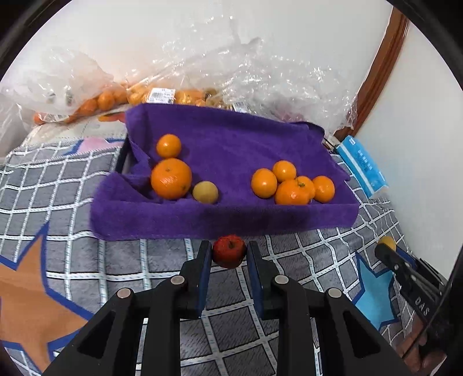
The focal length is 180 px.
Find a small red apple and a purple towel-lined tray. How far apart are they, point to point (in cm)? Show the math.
Small red apple: pixel (229, 251), depth ~ 11.0 cm
Purple towel-lined tray: pixel (226, 220), depth ~ 15.3 cm
Offset across the image ~ 1.6 cm
Depth offset = 15.3 - 11.0 = 4.3 cm
Total distance = sqrt(offset across the image**2 + depth offset**2) = sqrt(1.6**2 + 4.3**2) = 4.6 cm
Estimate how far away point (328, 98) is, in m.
0.277
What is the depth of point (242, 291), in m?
0.143
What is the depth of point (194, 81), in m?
0.292
